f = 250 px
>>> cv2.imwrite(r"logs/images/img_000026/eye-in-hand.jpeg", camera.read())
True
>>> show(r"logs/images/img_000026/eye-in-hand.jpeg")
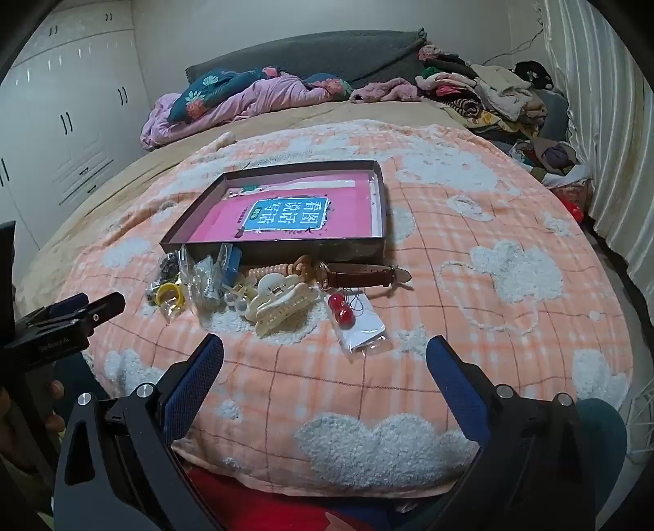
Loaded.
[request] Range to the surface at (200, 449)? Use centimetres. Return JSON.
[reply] {"value_cm": 17.9}
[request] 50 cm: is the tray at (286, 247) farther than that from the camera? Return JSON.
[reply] {"value": false}
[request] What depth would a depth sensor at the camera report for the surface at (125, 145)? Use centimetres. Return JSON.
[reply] {"value_cm": 175.4}
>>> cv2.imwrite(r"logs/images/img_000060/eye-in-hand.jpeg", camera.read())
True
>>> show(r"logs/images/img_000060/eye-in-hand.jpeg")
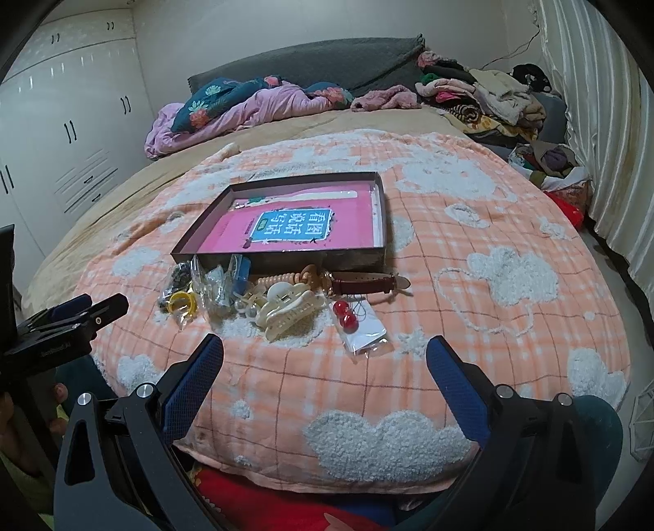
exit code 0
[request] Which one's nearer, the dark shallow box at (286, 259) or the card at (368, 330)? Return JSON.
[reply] {"value": "card"}
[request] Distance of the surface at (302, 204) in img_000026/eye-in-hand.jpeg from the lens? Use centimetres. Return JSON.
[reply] {"value_cm": 38.2}
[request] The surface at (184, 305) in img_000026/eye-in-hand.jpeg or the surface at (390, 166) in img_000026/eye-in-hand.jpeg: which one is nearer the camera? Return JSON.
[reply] {"value": "surface at (184, 305) in img_000026/eye-in-hand.jpeg"}
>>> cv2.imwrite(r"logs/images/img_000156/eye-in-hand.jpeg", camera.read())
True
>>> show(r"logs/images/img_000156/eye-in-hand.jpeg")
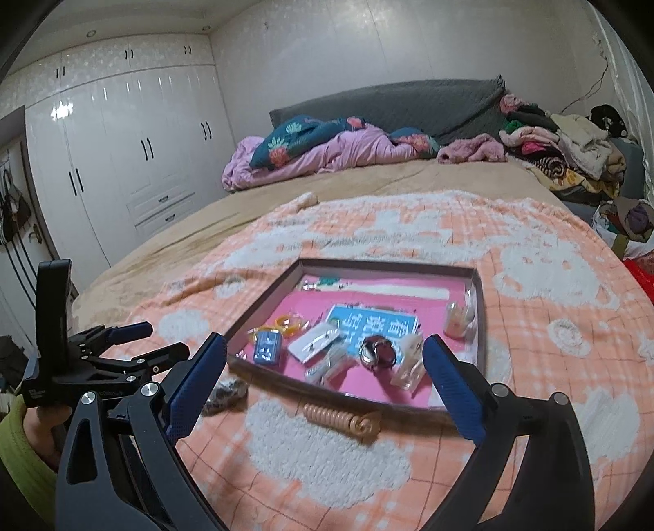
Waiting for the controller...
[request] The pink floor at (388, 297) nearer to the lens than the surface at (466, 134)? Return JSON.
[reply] {"value": true}
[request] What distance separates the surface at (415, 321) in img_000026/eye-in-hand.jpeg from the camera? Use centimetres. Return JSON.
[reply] {"value_cm": 22.1}
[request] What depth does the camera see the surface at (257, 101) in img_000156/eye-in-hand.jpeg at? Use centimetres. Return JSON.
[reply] {"value_cm": 226.4}
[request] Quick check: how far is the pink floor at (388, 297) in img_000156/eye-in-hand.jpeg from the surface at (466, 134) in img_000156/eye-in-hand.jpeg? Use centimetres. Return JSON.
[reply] {"value_cm": 184.4}
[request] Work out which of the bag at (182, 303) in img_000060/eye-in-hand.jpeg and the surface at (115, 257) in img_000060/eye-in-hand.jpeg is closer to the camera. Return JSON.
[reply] {"value": "bag at (182, 303) in img_000060/eye-in-hand.jpeg"}
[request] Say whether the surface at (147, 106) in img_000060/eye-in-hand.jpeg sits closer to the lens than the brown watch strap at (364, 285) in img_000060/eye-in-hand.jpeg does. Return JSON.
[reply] {"value": false}
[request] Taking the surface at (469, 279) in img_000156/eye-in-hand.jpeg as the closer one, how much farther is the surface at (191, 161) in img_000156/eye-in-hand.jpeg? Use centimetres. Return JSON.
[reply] {"value_cm": 187.8}
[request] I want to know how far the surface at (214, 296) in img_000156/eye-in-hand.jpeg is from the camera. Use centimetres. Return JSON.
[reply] {"value_cm": 48.4}
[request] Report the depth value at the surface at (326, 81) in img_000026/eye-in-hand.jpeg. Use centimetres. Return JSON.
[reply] {"value_cm": 127.5}
